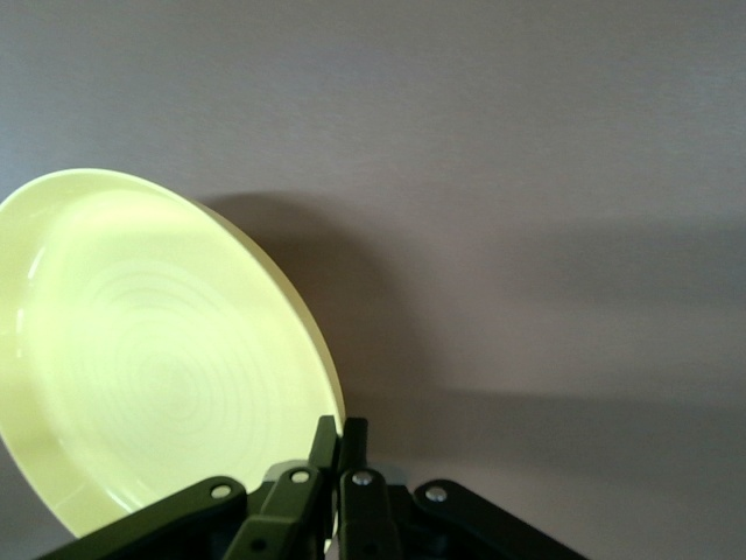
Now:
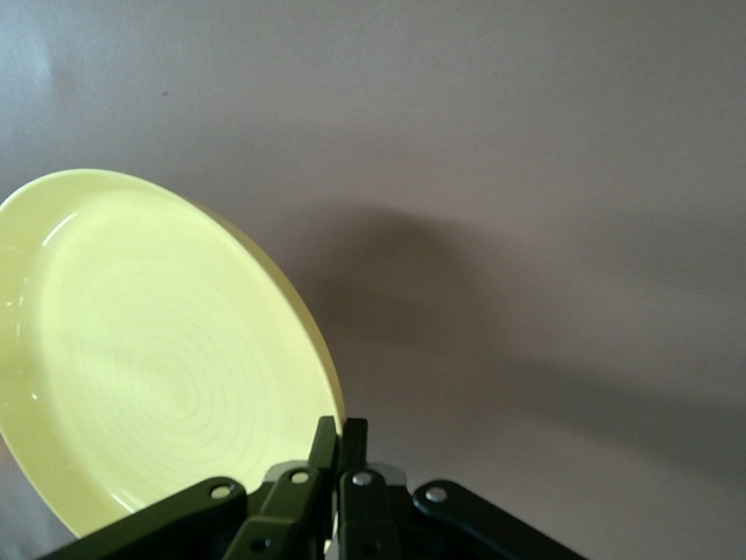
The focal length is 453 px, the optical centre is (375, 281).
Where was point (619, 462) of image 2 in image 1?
hidden
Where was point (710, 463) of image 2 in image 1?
hidden
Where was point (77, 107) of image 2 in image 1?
out of view
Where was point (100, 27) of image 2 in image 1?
out of view
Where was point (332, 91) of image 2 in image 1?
out of view
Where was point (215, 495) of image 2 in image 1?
on the gripper
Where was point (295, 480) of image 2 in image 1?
on the gripper
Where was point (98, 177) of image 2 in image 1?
moved
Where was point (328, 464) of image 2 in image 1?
on the gripper
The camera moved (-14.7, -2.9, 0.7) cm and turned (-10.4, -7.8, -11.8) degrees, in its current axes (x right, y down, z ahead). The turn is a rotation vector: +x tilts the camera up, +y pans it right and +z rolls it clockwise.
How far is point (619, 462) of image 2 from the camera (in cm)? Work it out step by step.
Same point in image 1: hidden, so can't triangulate
Estimated depth ≈ 24.1 cm
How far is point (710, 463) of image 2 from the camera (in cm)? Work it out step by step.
Same point in image 1: hidden, so can't triangulate
Estimated depth ≈ 22.1 cm
